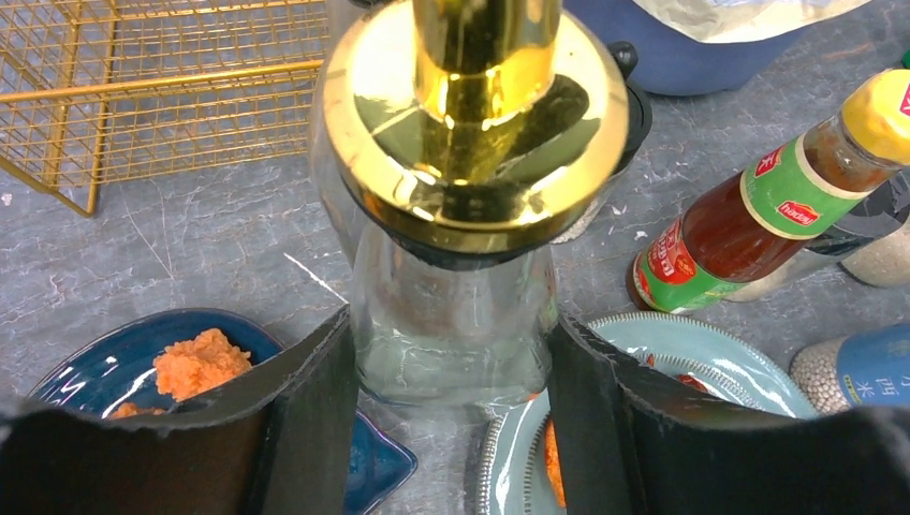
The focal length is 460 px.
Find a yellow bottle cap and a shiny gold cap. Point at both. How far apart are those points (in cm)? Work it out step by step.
Yellow bottle cap: pixel (877, 106), depth ≈ 15.3 cm
Shiny gold cap: pixel (475, 106), depth ≈ 7.3 cm
Difference in the image plane ≈ 13.9 cm
Depth difference = 15.3 - 7.3 = 8.0 cm
Distance = √(difference in the image plane² + depth difference²) = √(13.9² + 8.0²) = 16.0 cm
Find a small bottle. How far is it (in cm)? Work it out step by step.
Pixel: (753, 220)
Edge pixels: (755, 163), (809, 241)
Apparent span = √((809 - 755)² + (241 - 163)²) = 95 px
Actual span ≈ 4.1 cm
Depth = focal length · actual span / apparent span = 460 · 4.1 / 95 = 19.9 cm
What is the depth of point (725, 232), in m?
0.223
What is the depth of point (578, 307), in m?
0.317
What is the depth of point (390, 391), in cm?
13.7
